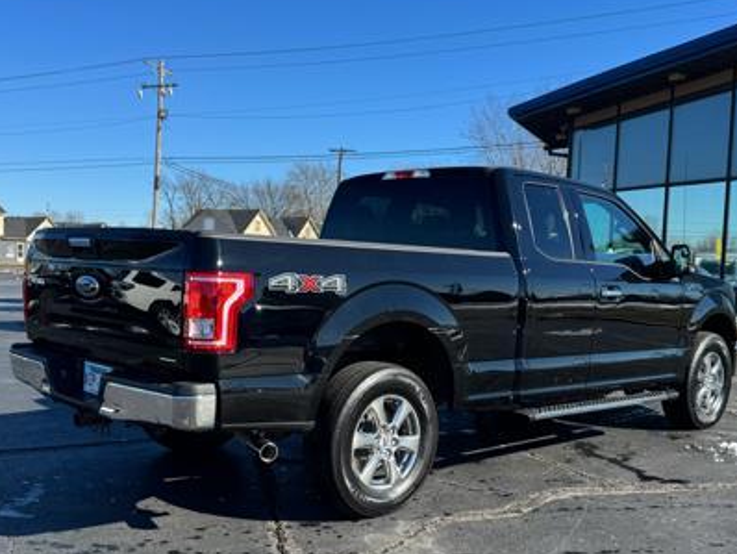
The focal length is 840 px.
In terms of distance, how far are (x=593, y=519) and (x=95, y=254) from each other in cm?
312

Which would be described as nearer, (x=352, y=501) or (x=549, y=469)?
(x=352, y=501)

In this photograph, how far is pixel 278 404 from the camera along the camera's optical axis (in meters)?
4.02

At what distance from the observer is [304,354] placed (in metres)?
4.12

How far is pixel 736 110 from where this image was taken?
18.9 metres

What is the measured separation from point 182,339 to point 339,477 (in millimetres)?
1132

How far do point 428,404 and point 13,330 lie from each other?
1122 cm

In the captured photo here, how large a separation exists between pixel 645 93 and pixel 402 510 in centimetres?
1914

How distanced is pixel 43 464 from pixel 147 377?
194 cm

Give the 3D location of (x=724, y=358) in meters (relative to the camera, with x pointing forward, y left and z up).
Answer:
(7.39, -3.13, -0.72)

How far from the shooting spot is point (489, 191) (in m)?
5.46

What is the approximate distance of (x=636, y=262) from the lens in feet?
21.1

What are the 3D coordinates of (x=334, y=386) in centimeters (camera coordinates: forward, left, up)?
(433, 18, -57)

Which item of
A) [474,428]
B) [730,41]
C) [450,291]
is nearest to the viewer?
[450,291]

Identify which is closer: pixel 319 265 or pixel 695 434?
pixel 319 265

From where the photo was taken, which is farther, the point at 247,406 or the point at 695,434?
the point at 695,434

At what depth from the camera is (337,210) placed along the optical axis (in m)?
6.42

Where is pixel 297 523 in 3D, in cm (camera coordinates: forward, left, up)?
(445, 39, -134)

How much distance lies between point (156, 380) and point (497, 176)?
2.64m

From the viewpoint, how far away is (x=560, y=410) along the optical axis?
5552 mm

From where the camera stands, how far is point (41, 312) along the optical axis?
4.92 m

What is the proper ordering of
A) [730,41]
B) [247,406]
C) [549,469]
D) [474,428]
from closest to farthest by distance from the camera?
1. [247,406]
2. [549,469]
3. [474,428]
4. [730,41]

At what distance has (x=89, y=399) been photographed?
431 centimetres
